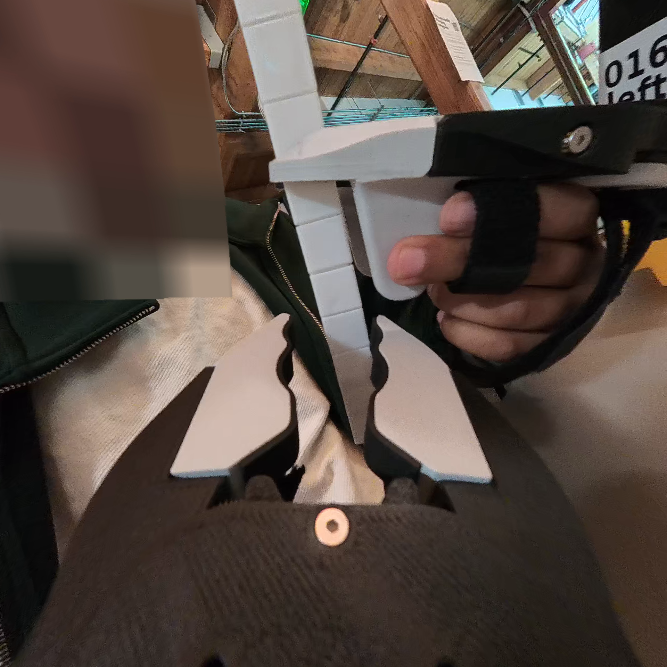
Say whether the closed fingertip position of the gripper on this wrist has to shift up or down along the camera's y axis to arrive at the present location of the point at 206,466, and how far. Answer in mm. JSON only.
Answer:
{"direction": "down", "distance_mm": 37}

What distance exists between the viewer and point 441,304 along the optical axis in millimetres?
137

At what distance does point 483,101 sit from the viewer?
144.2 centimetres

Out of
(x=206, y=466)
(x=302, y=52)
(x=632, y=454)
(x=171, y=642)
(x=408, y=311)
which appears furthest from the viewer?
(x=408, y=311)

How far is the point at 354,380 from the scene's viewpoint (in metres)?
0.14

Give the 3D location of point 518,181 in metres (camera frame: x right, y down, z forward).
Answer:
(0.058, -0.048, 0.088)

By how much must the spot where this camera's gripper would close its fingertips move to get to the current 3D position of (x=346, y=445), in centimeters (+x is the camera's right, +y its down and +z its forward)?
(1.3, 11.4, 12.0)

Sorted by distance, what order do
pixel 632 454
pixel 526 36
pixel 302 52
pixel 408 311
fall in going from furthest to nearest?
1. pixel 526 36
2. pixel 408 311
3. pixel 632 454
4. pixel 302 52

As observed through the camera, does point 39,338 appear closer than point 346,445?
Yes

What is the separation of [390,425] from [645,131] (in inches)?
4.22

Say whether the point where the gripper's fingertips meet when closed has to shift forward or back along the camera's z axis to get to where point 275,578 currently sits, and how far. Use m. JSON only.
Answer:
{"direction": "back", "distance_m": 0.101}

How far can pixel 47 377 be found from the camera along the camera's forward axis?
202mm

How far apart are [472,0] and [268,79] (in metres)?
5.87

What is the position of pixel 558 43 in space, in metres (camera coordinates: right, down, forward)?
(3.136, -4.047, 3.902)

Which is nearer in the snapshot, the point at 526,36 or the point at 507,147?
the point at 507,147

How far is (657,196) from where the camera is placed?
0.340 ft

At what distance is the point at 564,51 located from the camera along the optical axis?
3.91 meters

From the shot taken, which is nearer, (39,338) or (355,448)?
(39,338)

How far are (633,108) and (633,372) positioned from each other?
19.5cm

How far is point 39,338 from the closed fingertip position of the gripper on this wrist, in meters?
0.20

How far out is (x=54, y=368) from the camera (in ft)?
0.60

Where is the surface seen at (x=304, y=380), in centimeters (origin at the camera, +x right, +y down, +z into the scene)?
(-2.9, 4.5, 27.2)

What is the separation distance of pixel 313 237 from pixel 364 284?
0.26m

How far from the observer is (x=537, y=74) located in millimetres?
4859

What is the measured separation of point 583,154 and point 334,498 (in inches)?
9.52

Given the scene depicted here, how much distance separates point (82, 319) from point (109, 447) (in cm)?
9.4

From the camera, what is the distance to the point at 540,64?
15.673ft
